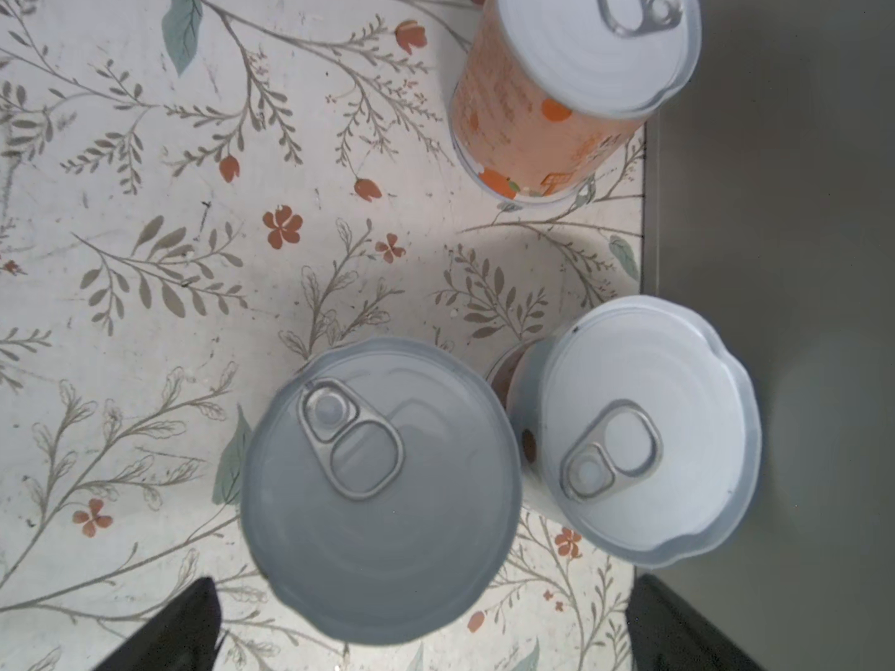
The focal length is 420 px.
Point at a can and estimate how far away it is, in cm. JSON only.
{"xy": [578, 58], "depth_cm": 13.8}
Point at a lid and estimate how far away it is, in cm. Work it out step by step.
Location: (380, 471)
Edge pixels: (270, 407), (494, 573)
Apparent span = sqrt((494 - 270)**2 + (573 - 407)**2) = 279 px
Real span ~ 7.4 cm
Depth = focal length * real span / apparent span = 420 * 7.4 / 279 = 11.1 cm
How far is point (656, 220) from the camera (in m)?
0.196
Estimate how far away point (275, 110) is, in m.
0.180
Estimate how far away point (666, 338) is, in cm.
13.0
